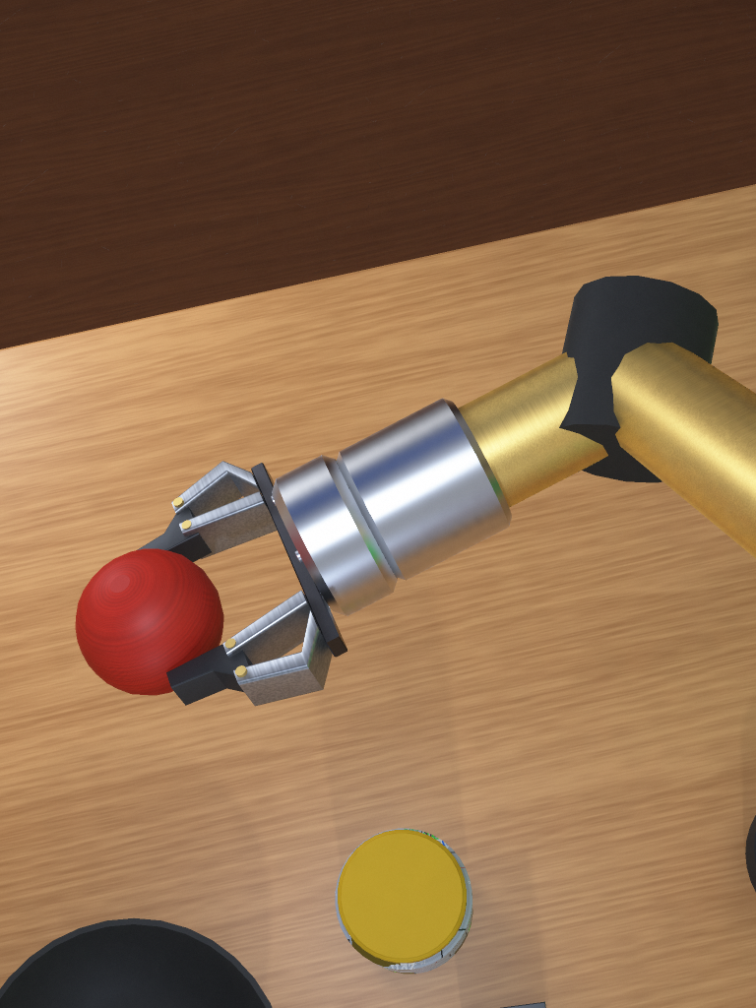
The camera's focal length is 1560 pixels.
Q: At what distance from the camera does the jar at <405, 901> appear?
1) 36 centimeters
2) 73 centimeters
3) 18 centimeters
A: 2
Q: Is the spot at <651, 593> or the spot at <227, 164> the nearer one?
1) the spot at <227, 164>
2) the spot at <651, 593>
A: 2
Q: From where the camera stands, is the spot at <480, 9> or the spot at <31, 986> closer?
1) the spot at <480, 9>
2) the spot at <31, 986>
A: 2
Q: How distant is the spot at <651, 593> from the jar at <405, 901>?
1) 105 centimeters
2) 64 centimeters
3) 39 centimeters
4) 24 centimeters
A: 4
Q: At what distance from the camera does the spot at <480, 550> appear?
1) 144 centimeters
2) 88 centimeters
A: 2
Q: How far is the spot at <462, 938> beyond the spot at <696, 452> as seen from the camera?
1) 101 centimeters
2) 21 centimeters
3) 9 centimeters
4) 46 centimeters
A: 2
